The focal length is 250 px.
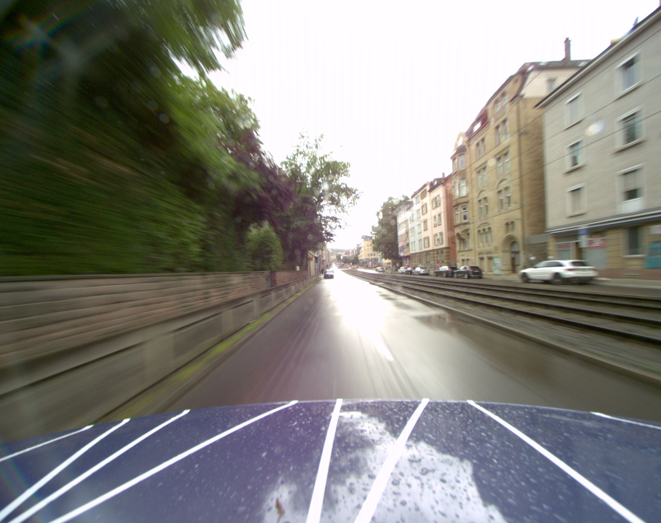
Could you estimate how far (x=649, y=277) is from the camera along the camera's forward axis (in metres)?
14.3

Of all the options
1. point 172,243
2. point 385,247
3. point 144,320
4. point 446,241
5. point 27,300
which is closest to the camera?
point 27,300

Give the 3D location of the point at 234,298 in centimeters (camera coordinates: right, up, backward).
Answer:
(-414, -162, -1118)

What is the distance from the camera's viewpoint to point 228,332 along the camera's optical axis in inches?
217

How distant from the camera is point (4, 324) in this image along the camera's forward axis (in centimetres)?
355

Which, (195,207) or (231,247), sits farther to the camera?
(231,247)

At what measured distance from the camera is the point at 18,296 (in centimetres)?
372

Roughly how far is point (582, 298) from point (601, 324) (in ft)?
16.2

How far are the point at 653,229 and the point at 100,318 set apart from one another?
24.6 meters

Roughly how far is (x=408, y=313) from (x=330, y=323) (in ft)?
10.0

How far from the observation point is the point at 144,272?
22.1 ft

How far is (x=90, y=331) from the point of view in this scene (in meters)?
4.68

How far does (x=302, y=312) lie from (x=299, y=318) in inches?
45.5

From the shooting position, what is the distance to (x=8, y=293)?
3.62 meters

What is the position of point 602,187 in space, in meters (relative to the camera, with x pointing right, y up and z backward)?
(18.52, 5.02, -16.81)

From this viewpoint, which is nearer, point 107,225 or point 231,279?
point 107,225

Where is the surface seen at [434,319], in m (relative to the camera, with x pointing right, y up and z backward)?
(3.33, -1.84, -7.86)

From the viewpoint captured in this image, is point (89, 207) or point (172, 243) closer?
point (89, 207)

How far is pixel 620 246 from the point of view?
1581cm

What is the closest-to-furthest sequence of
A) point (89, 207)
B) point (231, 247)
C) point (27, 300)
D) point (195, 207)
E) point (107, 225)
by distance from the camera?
1. point (27, 300)
2. point (89, 207)
3. point (107, 225)
4. point (195, 207)
5. point (231, 247)

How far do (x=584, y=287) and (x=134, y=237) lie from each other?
74.8 ft

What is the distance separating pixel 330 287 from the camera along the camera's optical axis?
2258 cm

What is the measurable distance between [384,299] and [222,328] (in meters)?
9.62
